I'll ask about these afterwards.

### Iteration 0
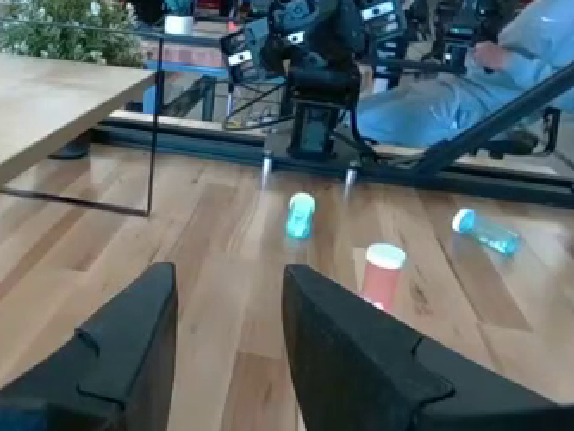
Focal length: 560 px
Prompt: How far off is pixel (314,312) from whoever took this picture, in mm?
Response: 88 millimetres

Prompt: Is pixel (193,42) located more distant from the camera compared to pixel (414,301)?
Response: yes

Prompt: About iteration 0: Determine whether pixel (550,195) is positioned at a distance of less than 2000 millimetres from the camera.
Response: yes

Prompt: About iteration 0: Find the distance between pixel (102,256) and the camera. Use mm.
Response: 470 millimetres


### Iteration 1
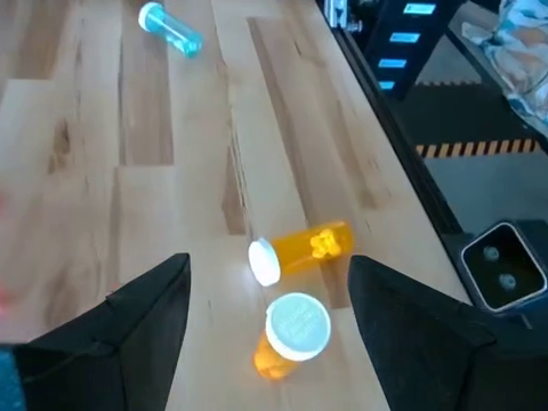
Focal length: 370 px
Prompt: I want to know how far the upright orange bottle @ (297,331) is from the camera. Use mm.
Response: 152 millimetres

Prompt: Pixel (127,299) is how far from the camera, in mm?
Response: 72 millimetres

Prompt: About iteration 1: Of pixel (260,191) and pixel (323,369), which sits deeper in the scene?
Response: pixel (260,191)

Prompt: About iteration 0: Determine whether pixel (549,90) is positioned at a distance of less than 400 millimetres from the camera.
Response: no

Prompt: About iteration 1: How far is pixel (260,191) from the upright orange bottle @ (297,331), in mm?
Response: 135 millimetres

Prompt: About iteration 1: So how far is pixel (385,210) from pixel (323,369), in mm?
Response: 127 millimetres

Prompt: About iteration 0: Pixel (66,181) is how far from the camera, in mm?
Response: 606 millimetres

